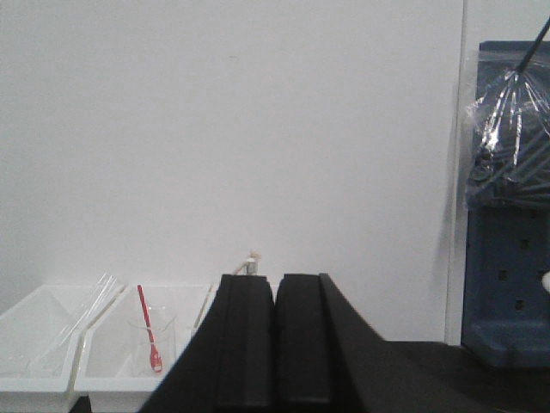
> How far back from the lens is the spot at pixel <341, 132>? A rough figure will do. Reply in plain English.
From the lens, the spot at pixel <341, 132> is about 30in away.
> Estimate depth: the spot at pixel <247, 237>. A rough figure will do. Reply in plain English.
Along the camera's viewing axis, the spot at pixel <247, 237> is 31in out.
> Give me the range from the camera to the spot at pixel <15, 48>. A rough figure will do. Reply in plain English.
The spot at pixel <15, 48> has a depth from the camera of 29in.
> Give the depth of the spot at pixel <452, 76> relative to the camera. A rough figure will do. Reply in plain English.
The spot at pixel <452, 76> sits 30in from the camera.
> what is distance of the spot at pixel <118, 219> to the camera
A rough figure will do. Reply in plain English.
Seen from the camera, the spot at pixel <118, 219> lies at a depth of 31in.
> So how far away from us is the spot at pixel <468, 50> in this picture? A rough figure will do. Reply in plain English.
The camera's distance to the spot at pixel <468, 50> comes out to 29in.
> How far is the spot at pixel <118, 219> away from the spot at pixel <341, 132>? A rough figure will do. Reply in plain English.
As the crow flies, the spot at pixel <118, 219> to the spot at pixel <341, 132> is 17in.
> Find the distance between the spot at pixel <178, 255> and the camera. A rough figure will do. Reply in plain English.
The camera's distance to the spot at pixel <178, 255> comes out to 32in.
